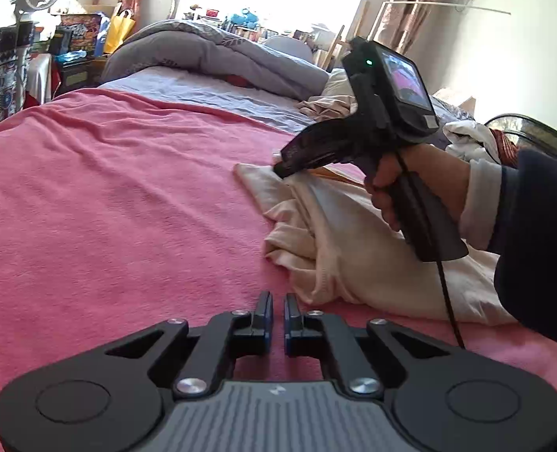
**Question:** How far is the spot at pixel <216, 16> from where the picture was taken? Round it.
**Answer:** About 89 in.

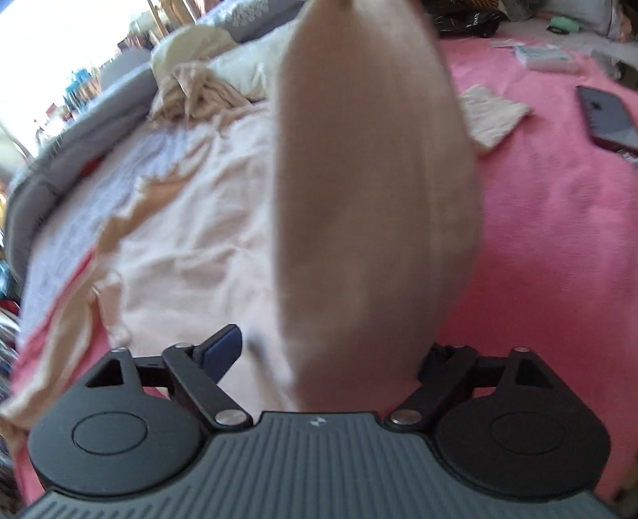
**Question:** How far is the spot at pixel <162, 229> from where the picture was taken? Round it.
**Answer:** About 12 in.

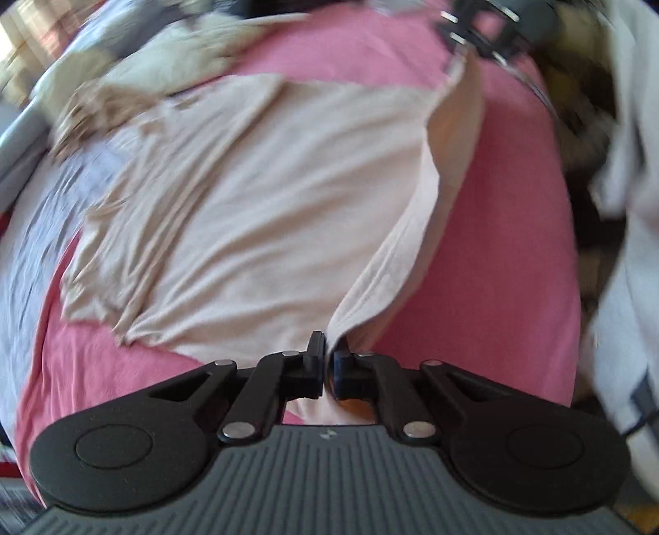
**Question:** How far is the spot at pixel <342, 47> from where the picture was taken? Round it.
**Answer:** About 16 in.

